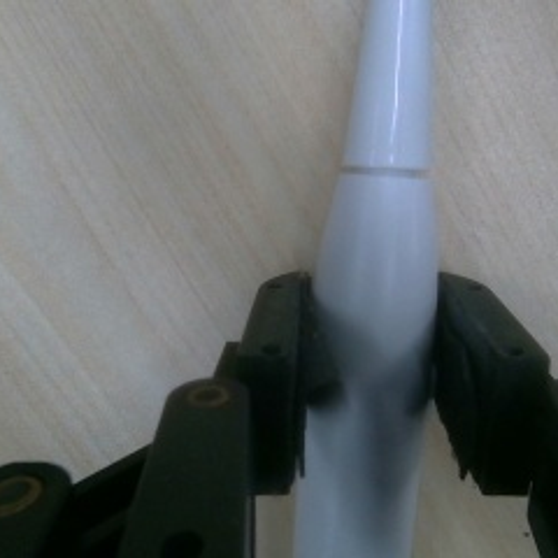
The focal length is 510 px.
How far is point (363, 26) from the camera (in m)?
0.090
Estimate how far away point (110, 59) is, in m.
0.103
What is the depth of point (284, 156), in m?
0.107
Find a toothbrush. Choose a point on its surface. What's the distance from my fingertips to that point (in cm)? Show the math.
Where the fingertips would meet: at (362, 308), depth ~ 11.2 cm
Toothbrush: at (375, 263), depth ~ 8.3 cm
Ahead = object depth - fingertip depth = 8.3 - 11.2 = -2.9 cm
Right of the fingertips ~ 0.0 cm
Down from the fingertips ~ -0.9 cm
Distance = sqrt(ahead**2 + right**2 + down**2) = sqrt((-2.9)**2 + 0.0**2 + (-0.9)**2) = 3.0 cm
